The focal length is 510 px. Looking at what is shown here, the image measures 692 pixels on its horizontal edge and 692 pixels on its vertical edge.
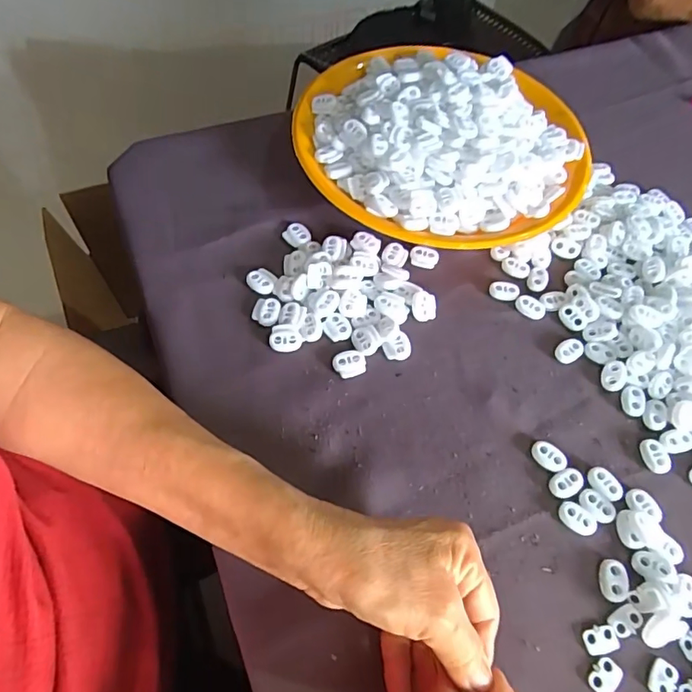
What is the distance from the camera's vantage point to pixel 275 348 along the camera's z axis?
35.7cm

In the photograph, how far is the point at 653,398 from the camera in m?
0.354

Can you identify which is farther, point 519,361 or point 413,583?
point 519,361

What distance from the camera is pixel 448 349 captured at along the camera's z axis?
1.210 feet

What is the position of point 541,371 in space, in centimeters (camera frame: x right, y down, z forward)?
(14.0, 1.8, 36.5)

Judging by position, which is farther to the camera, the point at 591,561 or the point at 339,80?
the point at 339,80

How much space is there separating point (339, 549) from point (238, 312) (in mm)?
202

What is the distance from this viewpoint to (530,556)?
0.301 meters

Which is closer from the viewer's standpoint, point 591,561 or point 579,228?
point 591,561

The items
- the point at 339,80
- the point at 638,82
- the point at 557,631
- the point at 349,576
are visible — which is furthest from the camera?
the point at 638,82

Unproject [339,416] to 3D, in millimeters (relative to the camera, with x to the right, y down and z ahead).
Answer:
(-4, 46, 336)

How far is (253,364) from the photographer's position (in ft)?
1.155

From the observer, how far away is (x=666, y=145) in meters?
0.515

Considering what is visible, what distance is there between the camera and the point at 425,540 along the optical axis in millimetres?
236

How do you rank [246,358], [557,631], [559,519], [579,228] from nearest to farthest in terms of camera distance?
[557,631] → [559,519] → [246,358] → [579,228]

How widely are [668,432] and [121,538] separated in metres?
0.360

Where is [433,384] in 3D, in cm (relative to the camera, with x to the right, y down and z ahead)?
(6.0, 2.6, 35.3)

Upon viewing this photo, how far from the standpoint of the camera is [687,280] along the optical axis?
39.9 centimetres

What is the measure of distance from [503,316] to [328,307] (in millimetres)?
134

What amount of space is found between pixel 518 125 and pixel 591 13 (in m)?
0.611

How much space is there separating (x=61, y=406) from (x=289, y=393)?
0.137 metres

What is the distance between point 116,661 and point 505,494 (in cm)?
24.1

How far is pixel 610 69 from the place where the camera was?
562 mm
